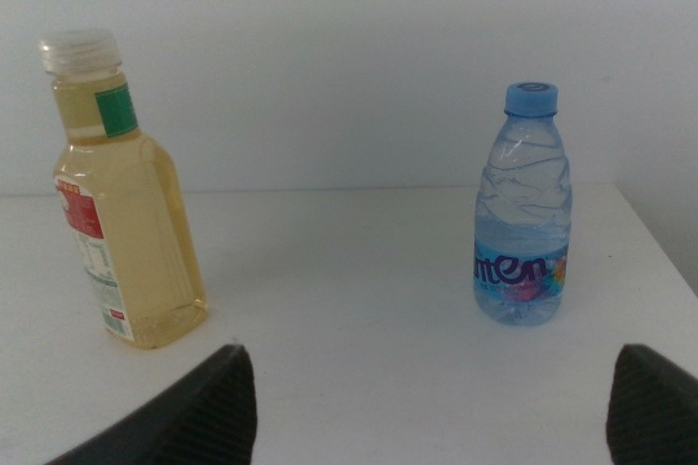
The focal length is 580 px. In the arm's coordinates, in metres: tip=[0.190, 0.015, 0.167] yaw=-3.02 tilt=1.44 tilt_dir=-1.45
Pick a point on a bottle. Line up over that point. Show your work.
Bottle: pixel (115, 178)
Where the gripper would land: below the picture
Error right in the picture ≈ -0.177 m
Error up in the picture ≈ 0.230 m
Picture right, in the arm's axes = (cos(yaw), sin(yaw)) = (cos(-3.02), sin(-3.02)) = (-0.993, -0.121)
Picture up, in the arm's axes = (-sin(yaw), cos(yaw)) = (0.121, -0.993)
Move = error right * picture right + error up * picture up = -0.177 * (-0.993, -0.121) + 0.230 * (0.121, -0.993) = (0.204, -0.207) m
Goal = tip + move = (0.190, 0.015) + (0.204, -0.207) = (0.394, -0.192) m
Length of the move = sqrt(0.204^2 + (-0.207)^2) = 0.291 m
Already lined up (within 0.02 m)? 0.291 >= 0.02, so no
